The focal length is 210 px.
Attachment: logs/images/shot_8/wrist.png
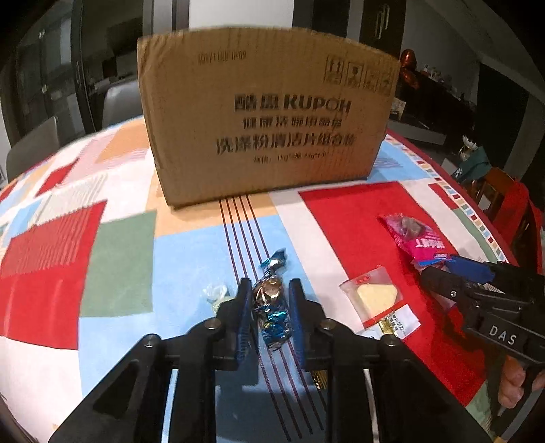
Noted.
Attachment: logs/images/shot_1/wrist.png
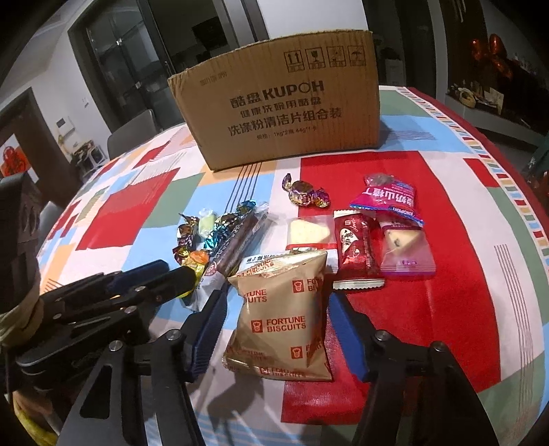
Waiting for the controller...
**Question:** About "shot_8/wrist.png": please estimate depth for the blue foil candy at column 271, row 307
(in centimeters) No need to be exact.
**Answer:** 12 centimetres.

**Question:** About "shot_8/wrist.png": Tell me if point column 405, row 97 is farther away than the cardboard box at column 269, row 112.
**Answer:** yes

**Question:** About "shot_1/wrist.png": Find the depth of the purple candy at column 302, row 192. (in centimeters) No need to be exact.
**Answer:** It's 19 centimetres away.

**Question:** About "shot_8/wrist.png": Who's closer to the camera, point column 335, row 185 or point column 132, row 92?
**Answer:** Point column 335, row 185 is nearer.

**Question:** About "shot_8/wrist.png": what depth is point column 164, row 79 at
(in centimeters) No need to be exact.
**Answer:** That's 10 centimetres.

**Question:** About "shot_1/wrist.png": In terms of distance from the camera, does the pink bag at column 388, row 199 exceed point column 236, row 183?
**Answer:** no

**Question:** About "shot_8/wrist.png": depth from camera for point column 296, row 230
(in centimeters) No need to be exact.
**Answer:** It's 18 centimetres away.

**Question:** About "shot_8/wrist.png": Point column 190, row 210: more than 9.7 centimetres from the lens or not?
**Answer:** yes

